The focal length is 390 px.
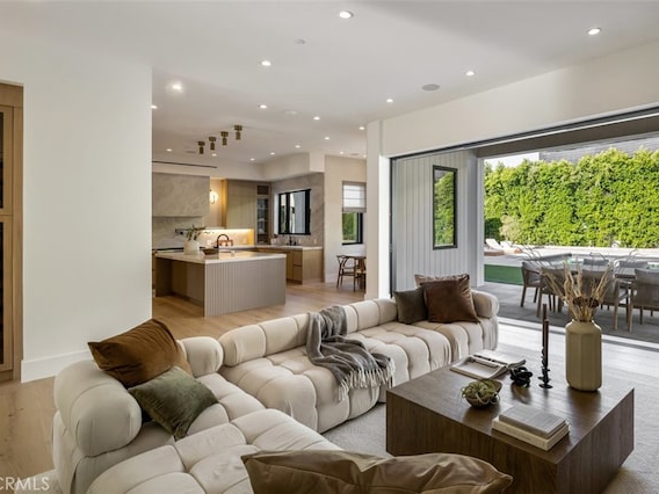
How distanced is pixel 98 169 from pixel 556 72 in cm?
496

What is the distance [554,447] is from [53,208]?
4243 mm

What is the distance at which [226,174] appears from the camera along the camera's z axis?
33.6 ft

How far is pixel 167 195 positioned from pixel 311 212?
11.1ft

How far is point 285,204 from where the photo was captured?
10.9 metres

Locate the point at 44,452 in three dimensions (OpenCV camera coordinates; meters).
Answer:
(-1.70, 1.23, 2.40)

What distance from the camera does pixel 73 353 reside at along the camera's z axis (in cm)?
384

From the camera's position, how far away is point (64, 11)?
315 cm

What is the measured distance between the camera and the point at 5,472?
7.21 ft

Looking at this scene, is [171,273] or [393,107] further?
[171,273]

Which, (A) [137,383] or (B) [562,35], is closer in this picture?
(A) [137,383]

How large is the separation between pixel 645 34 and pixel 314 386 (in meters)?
4.17

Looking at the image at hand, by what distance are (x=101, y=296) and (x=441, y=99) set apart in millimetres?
4721

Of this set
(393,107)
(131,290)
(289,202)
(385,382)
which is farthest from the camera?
(289,202)

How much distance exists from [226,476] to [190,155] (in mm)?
9070

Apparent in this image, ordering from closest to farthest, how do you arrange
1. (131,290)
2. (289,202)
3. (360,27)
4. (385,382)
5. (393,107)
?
(385,382)
(360,27)
(131,290)
(393,107)
(289,202)

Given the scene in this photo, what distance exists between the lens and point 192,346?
2.49 meters

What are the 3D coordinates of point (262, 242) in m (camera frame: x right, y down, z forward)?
(-1.92, -0.12, 11.42)

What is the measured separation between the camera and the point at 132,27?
3380mm

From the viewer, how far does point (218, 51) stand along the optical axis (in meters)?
3.87

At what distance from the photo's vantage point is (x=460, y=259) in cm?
713

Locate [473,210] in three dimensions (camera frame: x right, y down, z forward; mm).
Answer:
(2636, -667, 7083)

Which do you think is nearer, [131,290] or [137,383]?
[137,383]
